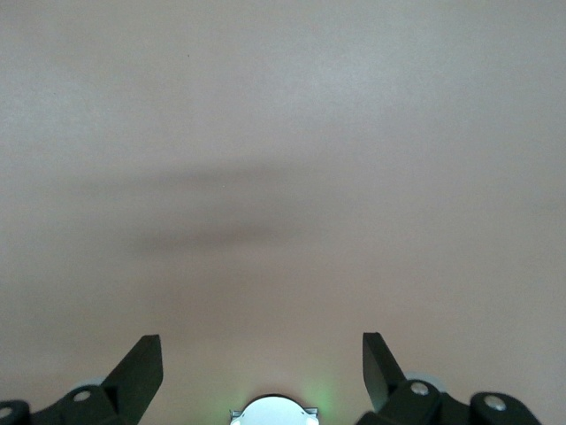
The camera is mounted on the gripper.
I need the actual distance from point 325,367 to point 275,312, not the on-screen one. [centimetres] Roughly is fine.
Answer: ~16 cm
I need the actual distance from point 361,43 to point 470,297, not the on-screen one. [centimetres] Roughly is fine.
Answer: ~50 cm
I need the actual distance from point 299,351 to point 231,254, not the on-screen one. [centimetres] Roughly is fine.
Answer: ~25 cm
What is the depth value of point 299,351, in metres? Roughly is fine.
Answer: The camera is 0.69 m from point 299,351.
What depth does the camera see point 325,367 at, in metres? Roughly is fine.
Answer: Depth: 0.70 m.
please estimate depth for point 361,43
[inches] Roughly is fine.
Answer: 21 in.
